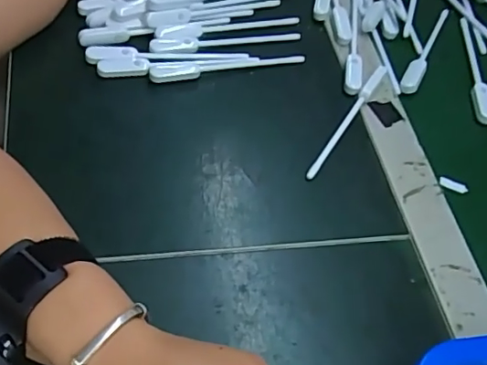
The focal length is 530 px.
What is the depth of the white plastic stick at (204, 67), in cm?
46.2
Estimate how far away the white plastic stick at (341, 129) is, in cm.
44.0
